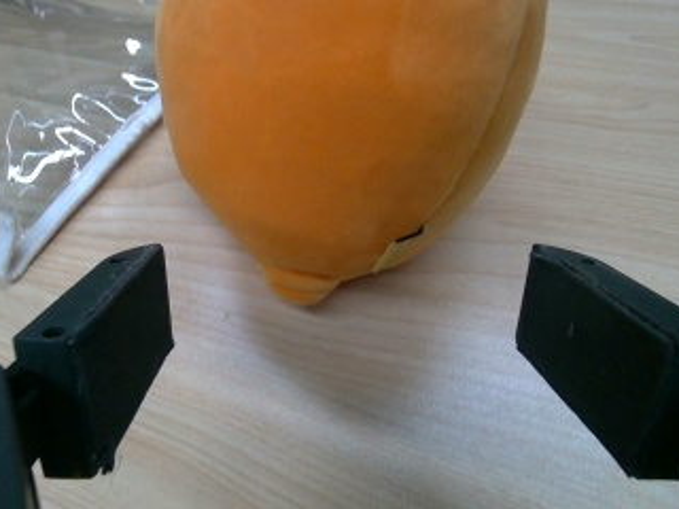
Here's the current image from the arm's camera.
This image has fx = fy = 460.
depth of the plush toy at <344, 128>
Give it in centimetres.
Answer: 10.4 centimetres
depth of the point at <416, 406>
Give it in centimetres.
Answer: 14.9 centimetres
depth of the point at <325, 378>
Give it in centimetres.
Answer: 15.5 centimetres
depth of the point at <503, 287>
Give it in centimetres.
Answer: 17.4 centimetres
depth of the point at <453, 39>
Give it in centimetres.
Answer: 9.2 centimetres
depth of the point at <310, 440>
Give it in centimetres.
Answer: 14.4 centimetres
